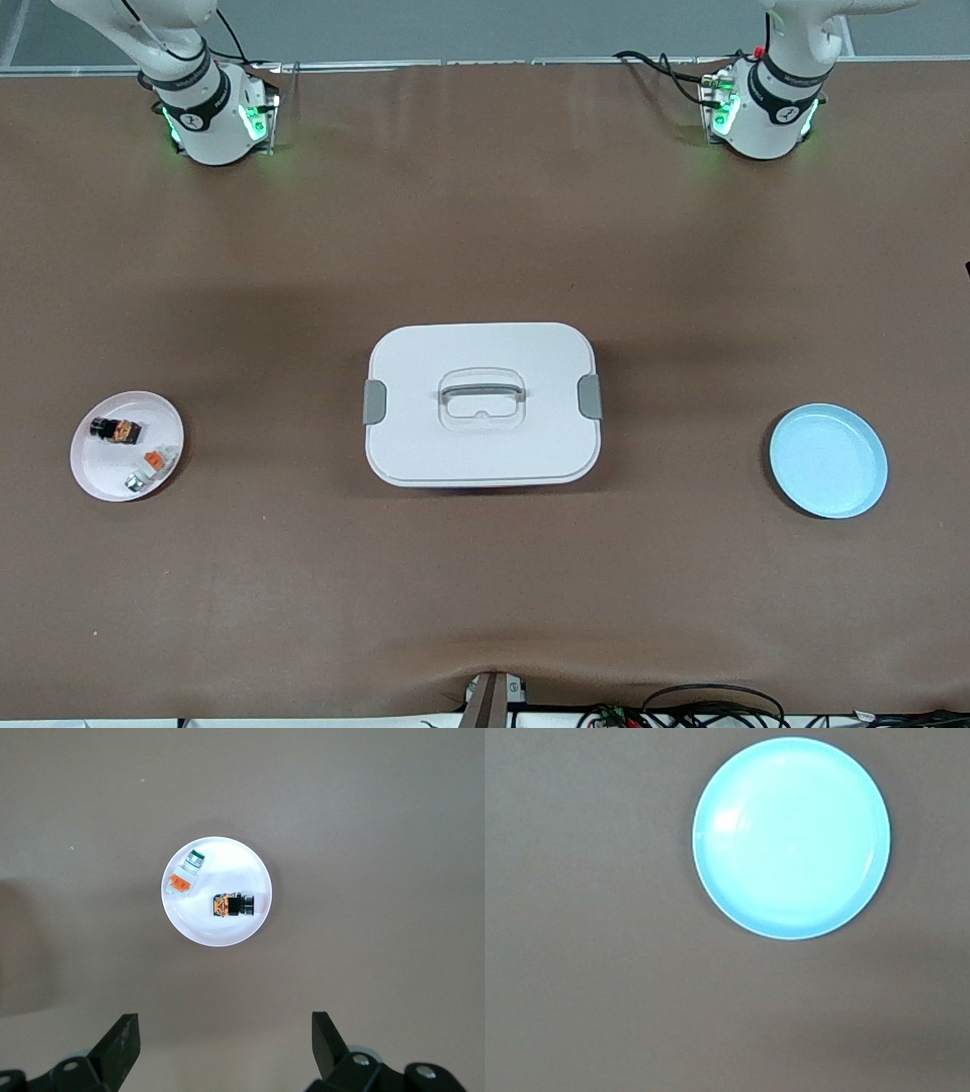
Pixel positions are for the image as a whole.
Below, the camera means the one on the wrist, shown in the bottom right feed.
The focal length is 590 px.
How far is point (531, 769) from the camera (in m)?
0.551
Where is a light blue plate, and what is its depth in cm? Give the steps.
Pixel: (790, 836)
Edges: (791, 737), (791, 939)
Size in the image = 939 − 737 = 202 px
True size ≈ 18.5 cm
Depth = focal length × true size ÷ size in the image = 590 × 18.5 ÷ 202 = 54.0 cm
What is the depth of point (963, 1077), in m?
0.614
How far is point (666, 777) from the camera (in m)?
0.554
